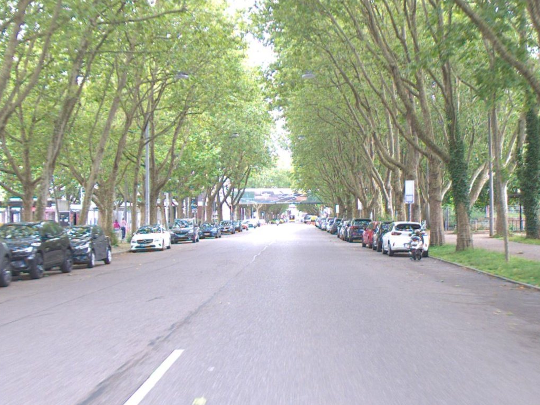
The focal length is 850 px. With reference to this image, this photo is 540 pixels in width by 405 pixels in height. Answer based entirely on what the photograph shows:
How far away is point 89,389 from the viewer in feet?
25.2

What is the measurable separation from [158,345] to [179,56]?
132 feet

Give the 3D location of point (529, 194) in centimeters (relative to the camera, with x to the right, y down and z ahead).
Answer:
(1563, -46, 5069)

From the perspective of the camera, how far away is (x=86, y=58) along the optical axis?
39084 mm

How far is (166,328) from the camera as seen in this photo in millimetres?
11989

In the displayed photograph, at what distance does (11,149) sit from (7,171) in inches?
178

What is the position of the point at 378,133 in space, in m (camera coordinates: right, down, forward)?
(7.80, -4.73, 60.70)

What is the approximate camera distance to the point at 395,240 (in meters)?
36.2

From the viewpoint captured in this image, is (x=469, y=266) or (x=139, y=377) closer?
(x=139, y=377)

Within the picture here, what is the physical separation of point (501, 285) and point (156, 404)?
15.4 m

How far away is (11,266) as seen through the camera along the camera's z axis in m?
22.2

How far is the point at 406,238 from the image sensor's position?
36.2 m

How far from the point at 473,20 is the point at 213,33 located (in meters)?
24.8

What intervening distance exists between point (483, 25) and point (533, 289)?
909 cm

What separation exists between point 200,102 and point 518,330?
5386 centimetres

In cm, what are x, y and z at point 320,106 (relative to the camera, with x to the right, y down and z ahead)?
(436, -783, 7253)

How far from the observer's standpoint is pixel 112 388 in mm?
7707

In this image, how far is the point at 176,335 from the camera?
11.1 metres

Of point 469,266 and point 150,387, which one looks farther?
point 469,266

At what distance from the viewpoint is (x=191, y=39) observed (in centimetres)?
5070
